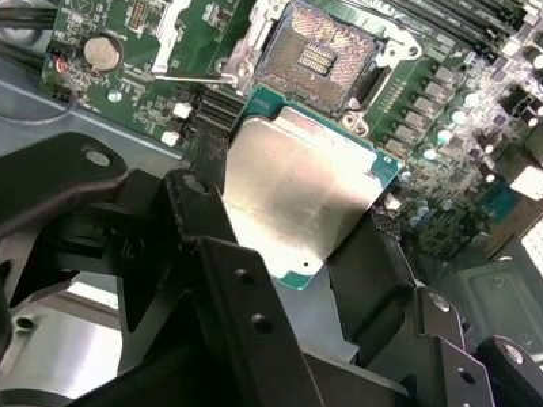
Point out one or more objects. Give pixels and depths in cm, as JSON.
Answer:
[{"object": "cpu cover", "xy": [207, 22], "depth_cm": 30.3}]

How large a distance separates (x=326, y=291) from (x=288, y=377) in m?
0.24

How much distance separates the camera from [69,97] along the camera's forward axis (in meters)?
0.32

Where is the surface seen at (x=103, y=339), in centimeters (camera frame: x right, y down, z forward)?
(-13.5, 11.0, 42.4)

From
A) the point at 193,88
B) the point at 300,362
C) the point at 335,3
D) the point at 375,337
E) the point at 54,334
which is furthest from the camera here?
the point at 54,334

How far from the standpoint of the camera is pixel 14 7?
12.39 inches

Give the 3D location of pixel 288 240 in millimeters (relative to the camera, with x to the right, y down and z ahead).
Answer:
(5, 11, 153)

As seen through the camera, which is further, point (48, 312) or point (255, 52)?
point (48, 312)

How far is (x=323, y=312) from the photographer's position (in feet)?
0.95

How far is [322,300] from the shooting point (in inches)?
11.80

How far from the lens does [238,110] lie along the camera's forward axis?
33.0 centimetres

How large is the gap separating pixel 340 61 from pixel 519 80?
10.7 centimetres

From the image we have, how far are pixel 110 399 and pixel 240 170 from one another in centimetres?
8.3

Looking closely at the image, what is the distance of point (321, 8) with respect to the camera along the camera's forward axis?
0.972 ft

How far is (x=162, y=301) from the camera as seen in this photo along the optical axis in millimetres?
97

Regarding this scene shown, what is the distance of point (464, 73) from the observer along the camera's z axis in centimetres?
31.9

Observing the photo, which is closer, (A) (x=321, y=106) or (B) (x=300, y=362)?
(B) (x=300, y=362)

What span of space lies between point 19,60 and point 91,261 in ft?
0.90
